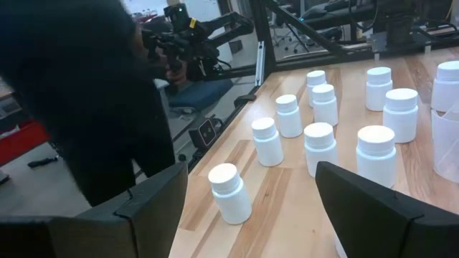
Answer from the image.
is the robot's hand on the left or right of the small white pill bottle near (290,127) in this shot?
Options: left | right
left
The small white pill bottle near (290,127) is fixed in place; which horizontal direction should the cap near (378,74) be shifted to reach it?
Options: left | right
left
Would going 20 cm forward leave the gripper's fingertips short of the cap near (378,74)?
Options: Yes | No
Yes
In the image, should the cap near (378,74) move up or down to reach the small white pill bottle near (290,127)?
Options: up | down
down
